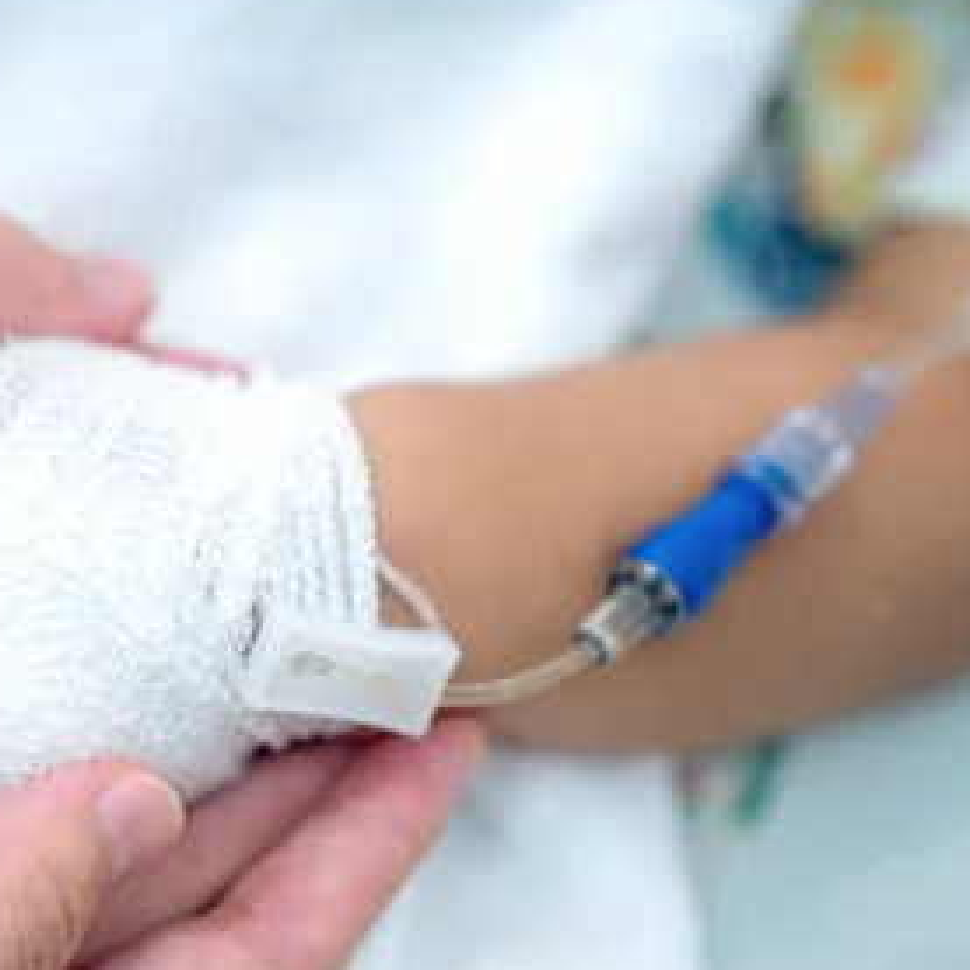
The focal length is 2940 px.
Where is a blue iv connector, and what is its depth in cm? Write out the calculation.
Location: (740, 516)
Edge pixels: (590, 653), (891, 379)
Apparent span = √((891 − 590)² + (653 − 379)²) = 407 px
Actual span ≈ 4.9 cm
Distance from the camera = focal length × actual span / apparent span = 2940 × 4.9 / 407 = 35.4 cm
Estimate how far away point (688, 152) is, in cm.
39.1
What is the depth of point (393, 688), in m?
0.331
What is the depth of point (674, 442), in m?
0.368
